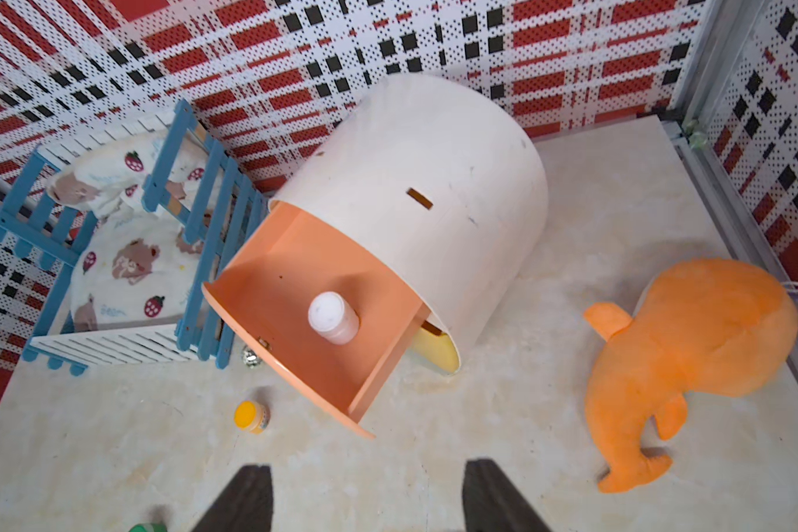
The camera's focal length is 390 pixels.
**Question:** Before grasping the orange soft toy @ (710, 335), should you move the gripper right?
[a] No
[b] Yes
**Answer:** b

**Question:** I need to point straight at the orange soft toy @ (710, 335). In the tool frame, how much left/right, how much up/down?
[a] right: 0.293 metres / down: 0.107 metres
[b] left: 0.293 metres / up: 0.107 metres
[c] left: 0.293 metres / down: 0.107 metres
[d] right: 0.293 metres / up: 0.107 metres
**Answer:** a

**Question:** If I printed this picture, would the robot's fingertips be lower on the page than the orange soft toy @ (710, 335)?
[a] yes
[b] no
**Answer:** a

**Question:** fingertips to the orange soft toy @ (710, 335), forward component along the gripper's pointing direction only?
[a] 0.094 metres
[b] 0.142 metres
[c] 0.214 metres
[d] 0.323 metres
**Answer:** c

